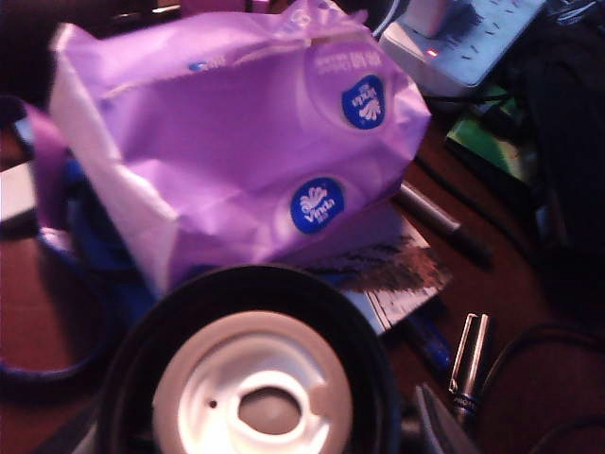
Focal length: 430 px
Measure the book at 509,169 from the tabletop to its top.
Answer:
1.6 cm
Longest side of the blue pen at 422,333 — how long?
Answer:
3.0 cm
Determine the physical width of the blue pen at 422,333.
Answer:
1.4 cm
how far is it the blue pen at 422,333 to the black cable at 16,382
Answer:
18.0 cm
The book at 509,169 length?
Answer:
7.2 cm
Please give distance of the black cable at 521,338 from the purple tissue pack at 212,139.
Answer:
18.7 cm
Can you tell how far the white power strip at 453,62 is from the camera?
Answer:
29.3 cm
